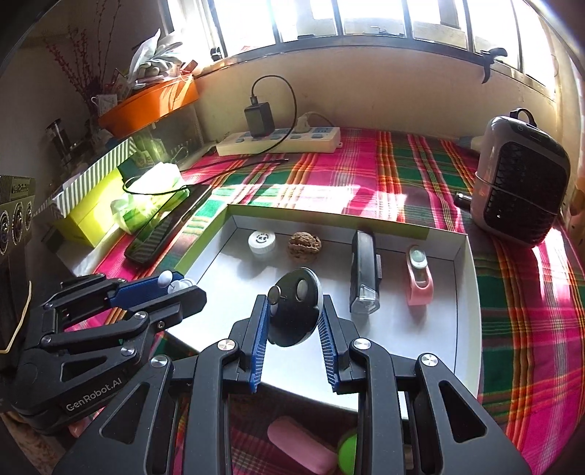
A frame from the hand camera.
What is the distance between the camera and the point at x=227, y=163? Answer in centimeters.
41.7 cm.
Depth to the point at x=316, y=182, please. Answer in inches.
11.9 in.
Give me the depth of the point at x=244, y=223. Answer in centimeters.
25.0 cm.
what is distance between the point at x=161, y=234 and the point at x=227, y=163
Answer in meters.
0.207 m.
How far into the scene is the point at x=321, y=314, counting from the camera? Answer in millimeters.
101 mm.
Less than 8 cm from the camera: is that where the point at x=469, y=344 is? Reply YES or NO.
NO.
